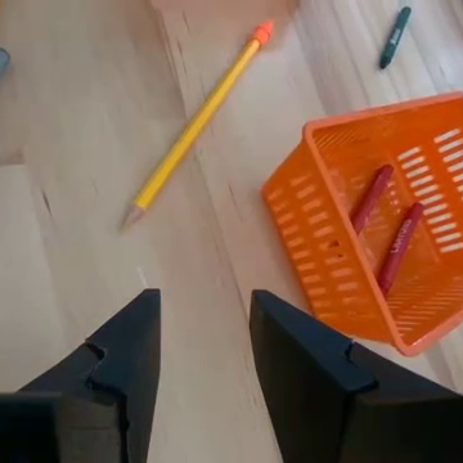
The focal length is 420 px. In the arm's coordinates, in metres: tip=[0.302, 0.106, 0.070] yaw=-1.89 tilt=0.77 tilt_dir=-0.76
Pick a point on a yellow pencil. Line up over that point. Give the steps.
Yellow pencil: at (260, 37)
Where the gripper would land: (121, 333)
Offset right in the picture ≈ 0.084 m
Offset up in the picture ≈ 0.189 m
Picture right, in the arm's axes = (cos(yaw), sin(yaw)) = (cos(-1.89), sin(-1.89)) = (-0.314, -0.949)
Picture up, in the arm's axes = (-sin(yaw), cos(yaw)) = (0.949, -0.314)
Move = offset right · picture right + offset up · picture up = 0.084 · (-0.314, -0.949) + 0.189 · (0.949, -0.314) = (0.153, -0.139) m
Goal = tip + move = (0.302, 0.106) + (0.153, -0.139) = (0.455, -0.033) m
Distance to move = √(0.153² + (-0.139)²) = 0.207 m
Lined up to begin with (within 0.02 m)? 0.207 ≥ 0.02, so no
